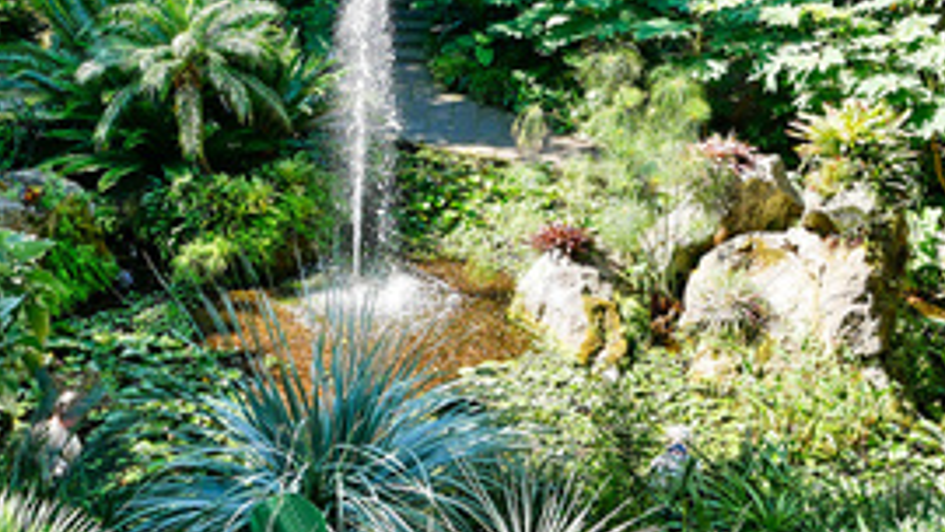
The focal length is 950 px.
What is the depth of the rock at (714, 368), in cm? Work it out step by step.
Endpoints: (689, 366), (739, 366)
Actual size ≈ 28.8 cm
Apparent size = 739 - 689 = 50 px
Distance = focal length * actual size / apparent size = 950 * 28.8 / 50 = 547.2 cm
